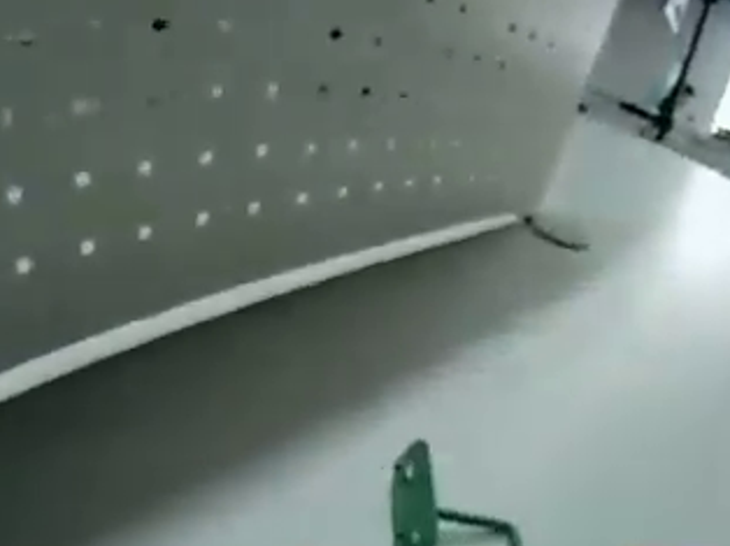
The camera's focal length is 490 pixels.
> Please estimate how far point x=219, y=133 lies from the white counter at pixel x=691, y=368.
Around 28.6 cm, point to point.
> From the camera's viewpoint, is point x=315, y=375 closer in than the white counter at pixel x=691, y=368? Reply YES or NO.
YES
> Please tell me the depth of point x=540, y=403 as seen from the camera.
The depth is 20.3 cm.
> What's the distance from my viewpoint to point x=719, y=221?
Point x=719, y=221 sits about 66.2 cm away.
